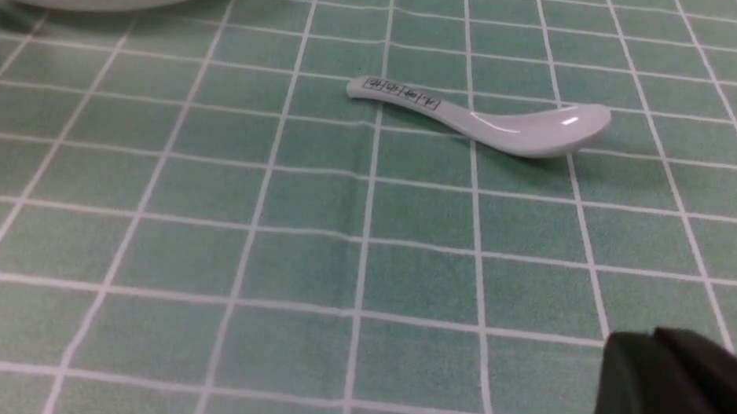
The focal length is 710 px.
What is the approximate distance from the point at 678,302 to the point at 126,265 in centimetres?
21.5

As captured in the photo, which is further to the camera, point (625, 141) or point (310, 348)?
point (625, 141)

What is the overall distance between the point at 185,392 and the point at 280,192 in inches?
4.00

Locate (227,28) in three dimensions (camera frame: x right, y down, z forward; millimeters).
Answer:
(-79, -100, 403)

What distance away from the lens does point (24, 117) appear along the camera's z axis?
33.5 centimetres

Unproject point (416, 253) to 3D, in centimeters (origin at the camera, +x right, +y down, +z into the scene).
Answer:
(2.0, 1.9, 29.0)

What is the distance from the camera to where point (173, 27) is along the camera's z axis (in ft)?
1.314

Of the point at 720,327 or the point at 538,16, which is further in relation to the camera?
the point at 538,16

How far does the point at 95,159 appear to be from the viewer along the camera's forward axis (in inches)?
12.49

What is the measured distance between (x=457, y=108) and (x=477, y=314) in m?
0.122

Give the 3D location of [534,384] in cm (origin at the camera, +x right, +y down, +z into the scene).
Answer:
(5.8, 6.2, 24.8)

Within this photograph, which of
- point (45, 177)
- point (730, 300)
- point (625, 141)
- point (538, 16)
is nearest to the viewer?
point (730, 300)

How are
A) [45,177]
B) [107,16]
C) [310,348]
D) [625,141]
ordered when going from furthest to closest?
[107,16] → [625,141] → [45,177] → [310,348]

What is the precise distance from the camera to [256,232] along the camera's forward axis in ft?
0.960

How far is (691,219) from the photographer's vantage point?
31.4cm

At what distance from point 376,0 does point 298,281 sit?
23.0 cm

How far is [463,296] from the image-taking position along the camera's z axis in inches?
10.81

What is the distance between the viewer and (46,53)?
0.374 meters

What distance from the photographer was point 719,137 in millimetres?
361

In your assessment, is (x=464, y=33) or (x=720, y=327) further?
(x=464, y=33)

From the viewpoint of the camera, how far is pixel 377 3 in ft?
1.433

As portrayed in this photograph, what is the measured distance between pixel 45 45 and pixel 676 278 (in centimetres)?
32.8

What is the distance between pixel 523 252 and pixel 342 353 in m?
0.091
